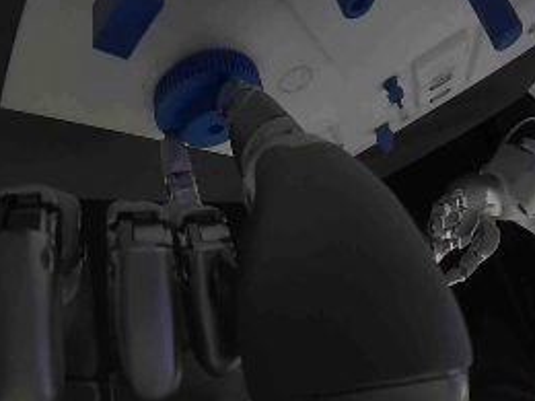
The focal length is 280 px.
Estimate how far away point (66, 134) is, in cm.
14.1
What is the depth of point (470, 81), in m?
0.25
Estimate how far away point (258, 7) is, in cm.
11.1
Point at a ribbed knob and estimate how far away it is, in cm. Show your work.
Location: (198, 85)
Edges: (174, 136), (231, 50)
Apparent span = √((231 − 174)² + (136 − 50)²) = 103 px
Physical span ≈ 4.9 cm
Depth = focal length × physical span ÷ apparent span = 280 × 4.9 ÷ 103 = 13.3 cm
